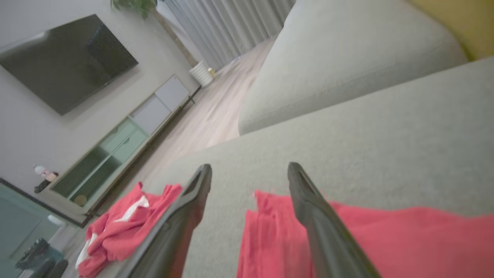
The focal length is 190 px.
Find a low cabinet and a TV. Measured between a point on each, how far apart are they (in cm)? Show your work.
Low cabinet: at (127, 143), depth ≈ 205.2 cm
TV: at (62, 62), depth ≈ 192.0 cm
Difference in the image plane ≈ 108.2 cm
Depth difference = 205.2 - 192.0 = 13.2 cm
Distance = √(difference in the image plane² + depth difference²) = √(108.2² + 13.2²) = 109.0 cm
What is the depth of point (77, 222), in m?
1.79
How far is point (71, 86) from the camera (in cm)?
195.8
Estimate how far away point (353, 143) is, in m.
0.23
